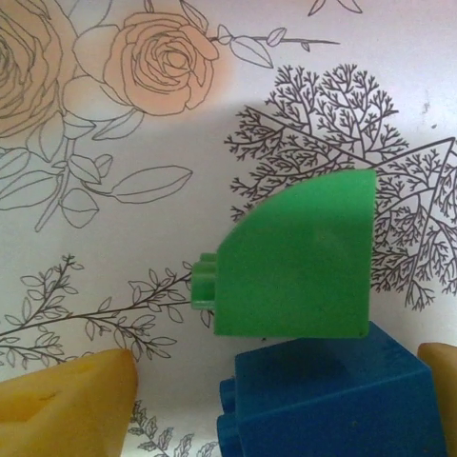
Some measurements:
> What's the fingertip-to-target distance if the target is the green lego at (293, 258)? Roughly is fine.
Around 0.04 m
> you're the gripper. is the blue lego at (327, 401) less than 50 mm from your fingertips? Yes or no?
Yes
